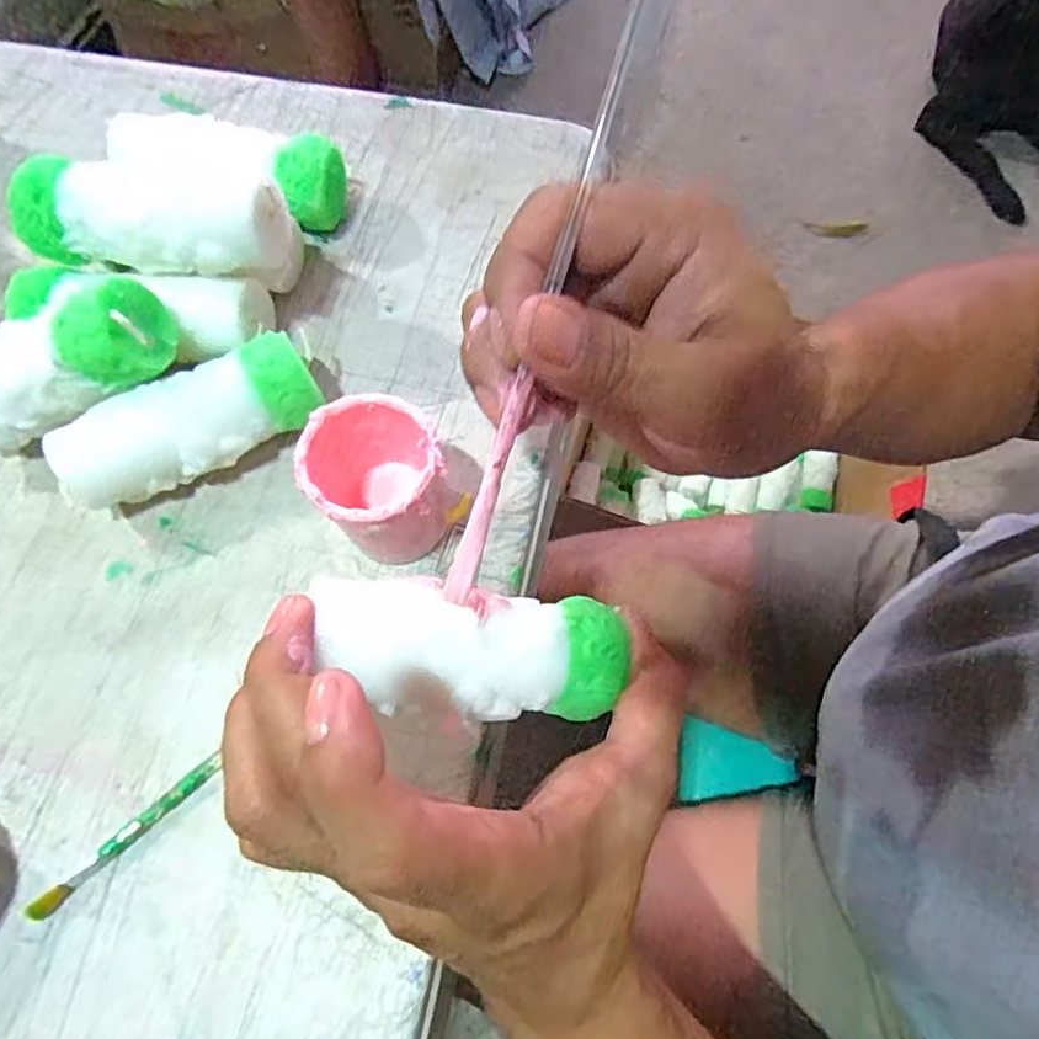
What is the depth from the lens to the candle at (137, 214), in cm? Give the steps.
Edge pixels: (5, 198), (303, 237)
Actual size across the view ≈ 12.8 cm
Size in the image = √((303 - 5)² + (237 - 198)²) = 301 px
Focal length ≈ 690 px
Distance from the camera = focal length · actual size / size in the image = 690 · 12.8 / 301 = 29.3 cm
